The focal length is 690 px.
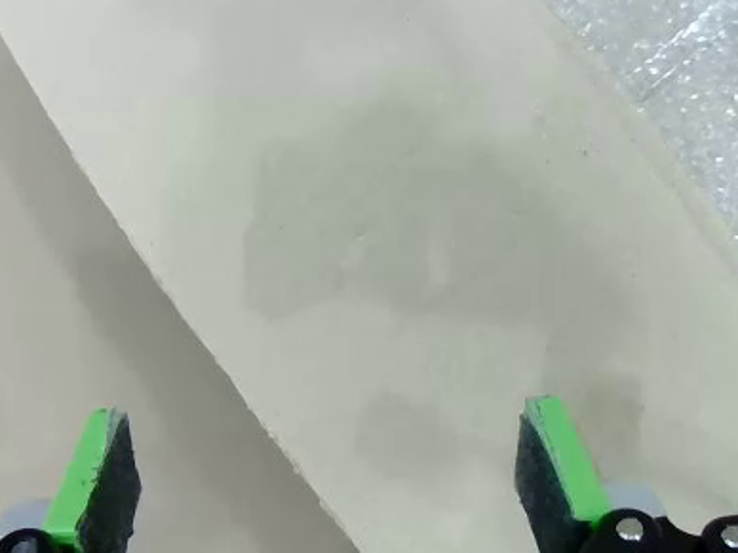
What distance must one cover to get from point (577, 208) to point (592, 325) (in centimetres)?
2.8

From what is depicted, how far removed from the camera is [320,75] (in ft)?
0.540

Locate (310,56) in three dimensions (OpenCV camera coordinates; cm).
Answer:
(-1.4, -5.5, 16.4)

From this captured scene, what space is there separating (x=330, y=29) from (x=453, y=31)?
3.1 centimetres

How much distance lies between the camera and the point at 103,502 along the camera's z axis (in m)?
0.109

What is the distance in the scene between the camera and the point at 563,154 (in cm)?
14.8

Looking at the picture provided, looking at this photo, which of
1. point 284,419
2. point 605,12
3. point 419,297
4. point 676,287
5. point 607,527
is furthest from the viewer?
point 605,12

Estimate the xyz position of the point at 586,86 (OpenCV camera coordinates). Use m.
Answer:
(0.049, -0.041, 0.143)

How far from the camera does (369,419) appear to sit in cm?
18.2

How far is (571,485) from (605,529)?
1.2cm

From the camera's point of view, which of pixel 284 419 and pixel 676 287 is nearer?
pixel 676 287

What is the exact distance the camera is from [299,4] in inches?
6.40

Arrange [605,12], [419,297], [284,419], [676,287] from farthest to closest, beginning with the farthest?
[605,12]
[284,419]
[419,297]
[676,287]

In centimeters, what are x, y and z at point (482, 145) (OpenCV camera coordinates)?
(2.6, -3.0, 15.5)

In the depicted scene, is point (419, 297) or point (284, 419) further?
point (284, 419)

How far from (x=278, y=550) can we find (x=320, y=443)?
7.8cm

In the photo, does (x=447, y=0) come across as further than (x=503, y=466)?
No

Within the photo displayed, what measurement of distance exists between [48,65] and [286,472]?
6.40 inches

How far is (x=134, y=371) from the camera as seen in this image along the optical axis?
0.805ft

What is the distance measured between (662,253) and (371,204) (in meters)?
0.070

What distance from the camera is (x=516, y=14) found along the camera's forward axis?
0.145m

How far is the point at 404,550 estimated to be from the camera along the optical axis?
18.8 cm

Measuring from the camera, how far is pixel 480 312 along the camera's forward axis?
0.164 metres
